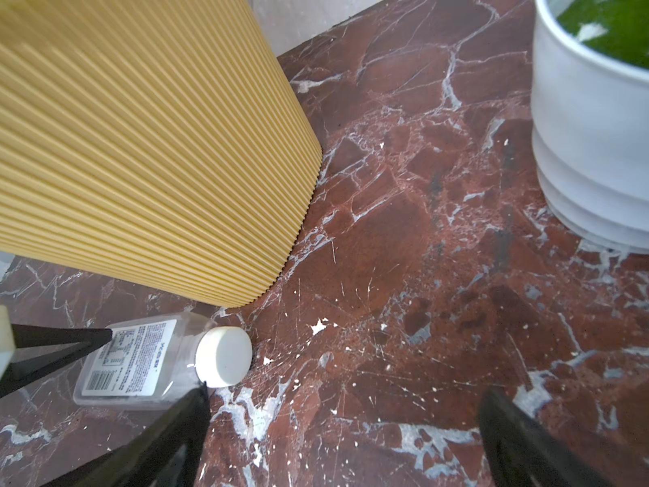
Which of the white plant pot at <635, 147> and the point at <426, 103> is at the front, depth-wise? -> The white plant pot at <635, 147>
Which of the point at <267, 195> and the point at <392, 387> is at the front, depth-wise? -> The point at <392, 387>
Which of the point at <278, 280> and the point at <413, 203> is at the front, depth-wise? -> The point at <413, 203>
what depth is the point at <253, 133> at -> 20.0 centimetres
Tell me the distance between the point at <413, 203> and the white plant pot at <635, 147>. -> 13.8 centimetres
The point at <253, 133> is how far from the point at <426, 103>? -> 16.4 centimetres
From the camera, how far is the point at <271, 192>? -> 22.5 centimetres
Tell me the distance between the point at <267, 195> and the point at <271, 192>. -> 0.5 centimetres
